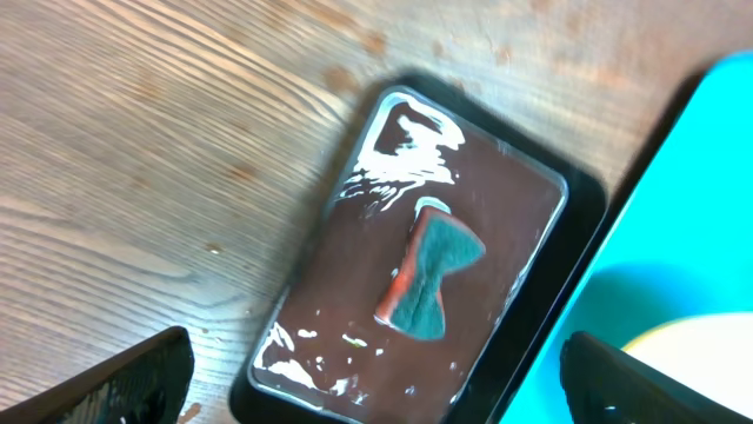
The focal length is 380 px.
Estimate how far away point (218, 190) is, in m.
0.275
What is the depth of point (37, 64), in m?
0.246
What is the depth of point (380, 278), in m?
0.300
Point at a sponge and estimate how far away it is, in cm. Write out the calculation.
Location: (445, 247)
Opposite edges: (403, 331), (458, 219)
Size in pixels = √((458 − 403)² + (331 − 219)²) = 125 px
Actual size ≈ 9.3 cm
Distance = focal length × actual size / size in pixels = 380 × 9.3 / 125 = 28.3 cm
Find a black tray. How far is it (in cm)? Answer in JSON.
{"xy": [508, 351], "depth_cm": 30.7}
